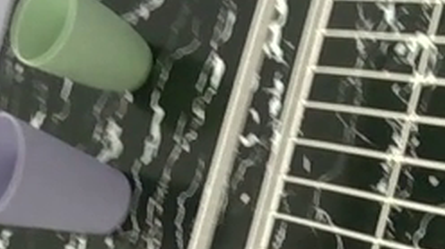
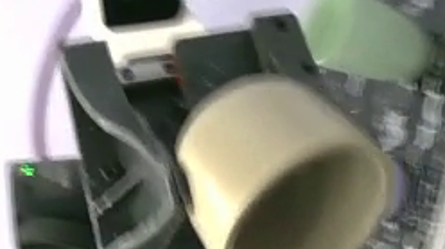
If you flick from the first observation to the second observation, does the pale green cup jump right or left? right
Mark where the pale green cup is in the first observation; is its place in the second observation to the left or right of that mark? right
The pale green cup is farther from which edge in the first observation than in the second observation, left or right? right
